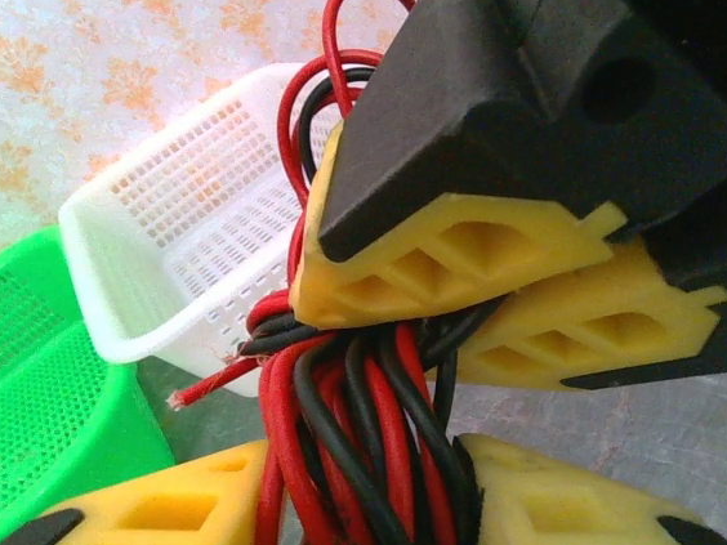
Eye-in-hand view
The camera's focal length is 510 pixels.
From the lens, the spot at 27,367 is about 49cm away.
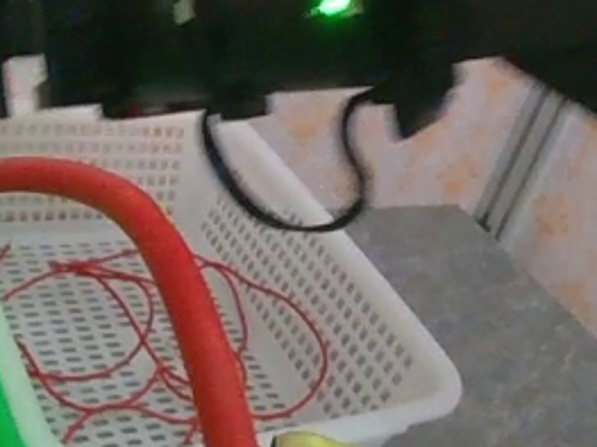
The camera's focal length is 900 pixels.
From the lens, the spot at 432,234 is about 91cm away.
